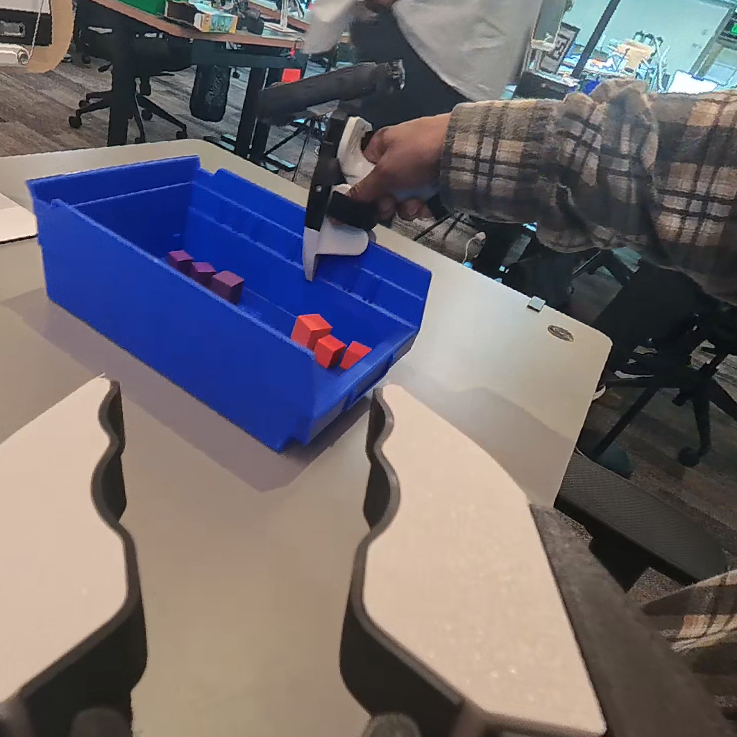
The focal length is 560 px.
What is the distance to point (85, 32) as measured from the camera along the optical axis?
2904mm

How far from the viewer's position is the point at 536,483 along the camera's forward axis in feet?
1.675

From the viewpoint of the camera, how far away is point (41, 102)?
3.212m

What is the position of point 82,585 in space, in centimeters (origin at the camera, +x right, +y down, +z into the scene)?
(-3.8, 2.9, 6.5)

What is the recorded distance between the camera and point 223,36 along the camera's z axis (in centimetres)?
238.3

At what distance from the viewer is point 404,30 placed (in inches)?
54.46

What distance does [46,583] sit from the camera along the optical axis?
0.064 meters

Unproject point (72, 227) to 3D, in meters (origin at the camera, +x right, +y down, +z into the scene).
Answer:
(-0.228, -0.107, 0.406)

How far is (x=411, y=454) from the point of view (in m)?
0.104

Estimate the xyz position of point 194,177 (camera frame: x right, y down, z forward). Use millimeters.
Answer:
(-192, -203, 603)

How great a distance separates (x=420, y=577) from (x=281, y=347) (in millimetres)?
302

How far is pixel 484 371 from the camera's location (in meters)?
0.649

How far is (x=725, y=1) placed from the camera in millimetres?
6081
